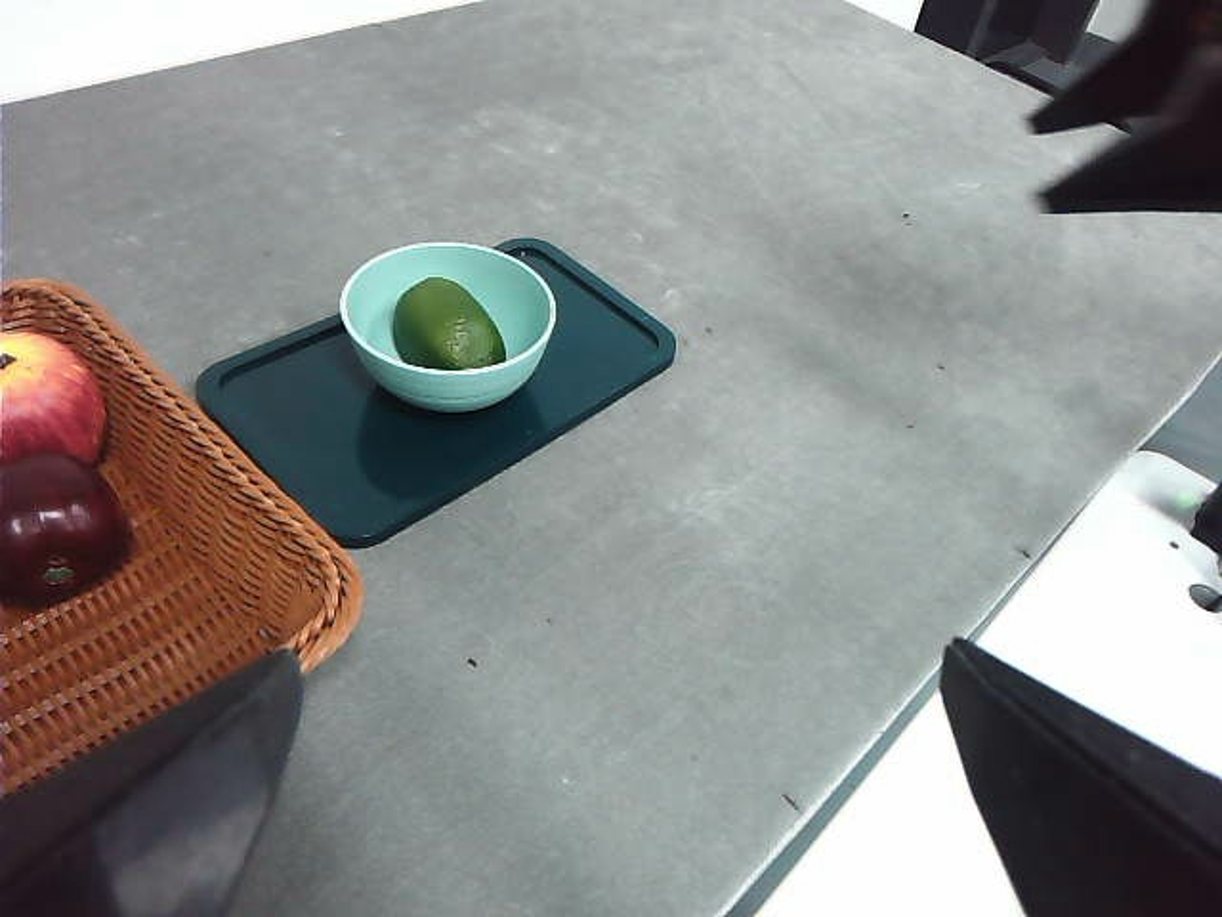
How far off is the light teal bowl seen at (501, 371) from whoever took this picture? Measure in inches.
19.2 inches.
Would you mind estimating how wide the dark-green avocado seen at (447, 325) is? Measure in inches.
2.3 inches.
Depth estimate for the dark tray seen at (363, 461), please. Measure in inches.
19.2 inches.
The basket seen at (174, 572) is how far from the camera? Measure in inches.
16.5 inches.
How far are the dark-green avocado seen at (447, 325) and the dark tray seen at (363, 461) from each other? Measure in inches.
3.6 inches.
